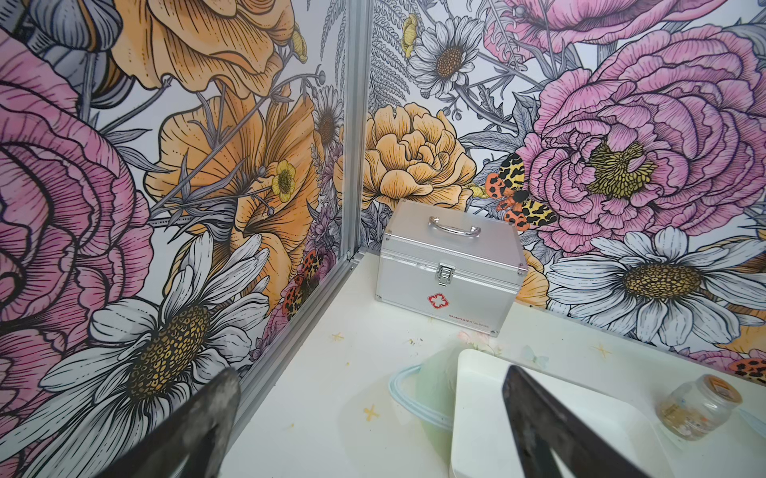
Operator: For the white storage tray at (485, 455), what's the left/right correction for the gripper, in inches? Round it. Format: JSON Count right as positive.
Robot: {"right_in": 6}
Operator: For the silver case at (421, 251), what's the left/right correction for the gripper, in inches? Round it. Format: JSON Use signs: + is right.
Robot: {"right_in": 3}
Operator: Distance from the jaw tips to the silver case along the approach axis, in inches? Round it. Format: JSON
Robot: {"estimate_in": 14}
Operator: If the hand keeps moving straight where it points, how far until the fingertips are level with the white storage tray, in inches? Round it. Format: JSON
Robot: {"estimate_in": 5}
